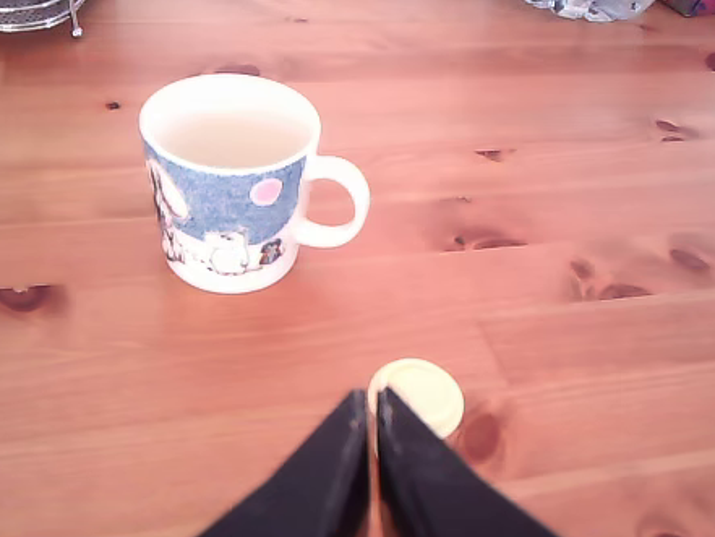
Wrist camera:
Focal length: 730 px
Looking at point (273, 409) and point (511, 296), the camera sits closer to point (273, 409).
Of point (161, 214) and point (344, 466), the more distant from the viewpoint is point (161, 214).
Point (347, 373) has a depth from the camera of 13.5 inches.
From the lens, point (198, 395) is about 12.8 inches away.
